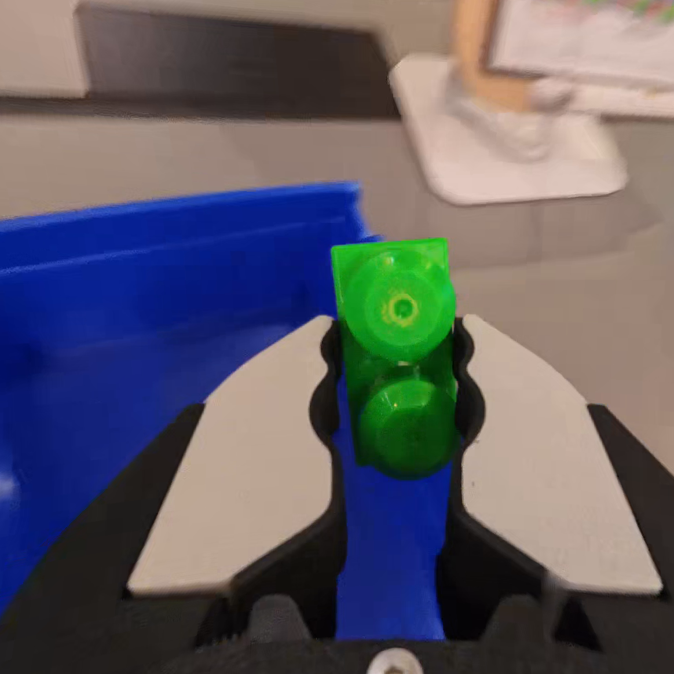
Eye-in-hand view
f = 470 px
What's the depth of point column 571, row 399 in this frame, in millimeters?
~87 mm

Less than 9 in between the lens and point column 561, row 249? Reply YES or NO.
NO

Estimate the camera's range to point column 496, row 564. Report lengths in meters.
~0.064 m

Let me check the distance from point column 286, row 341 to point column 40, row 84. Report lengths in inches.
~14.3 in

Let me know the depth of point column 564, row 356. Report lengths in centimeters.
~36.4 cm

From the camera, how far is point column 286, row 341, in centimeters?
~11.5 cm

